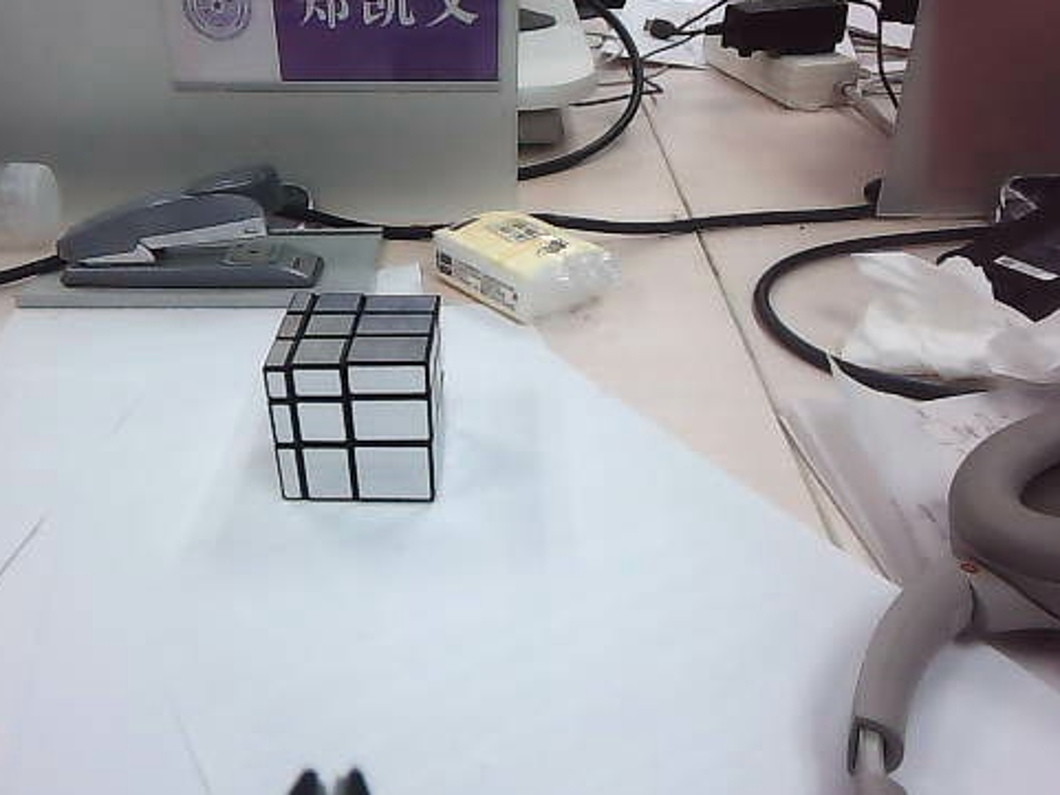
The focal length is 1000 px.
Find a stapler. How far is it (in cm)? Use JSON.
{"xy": [168, 238], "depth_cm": 51.5}
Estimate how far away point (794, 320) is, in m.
0.477
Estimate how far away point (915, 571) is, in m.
0.321
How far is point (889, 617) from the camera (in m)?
0.278
